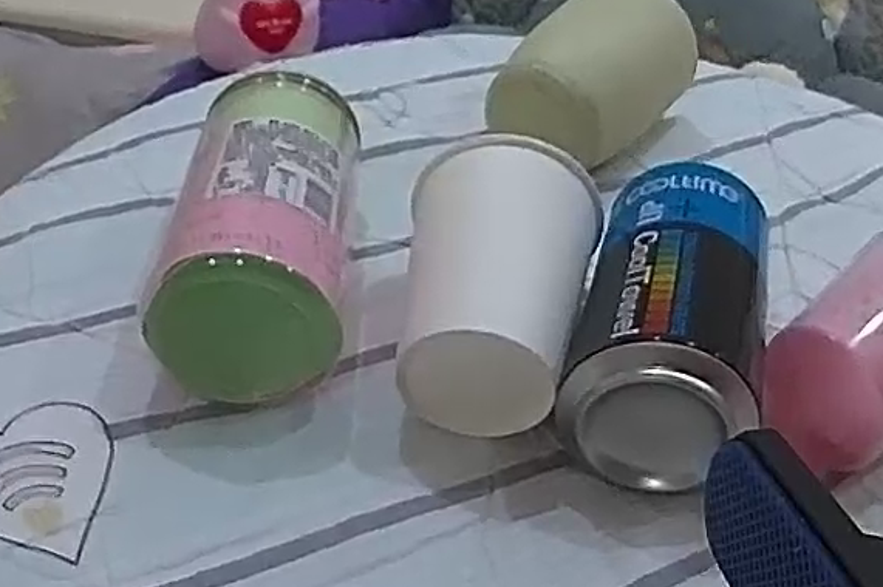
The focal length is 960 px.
**The white cup @ x=501, y=210 — how wide is it in reality?**
About 5.8 centimetres

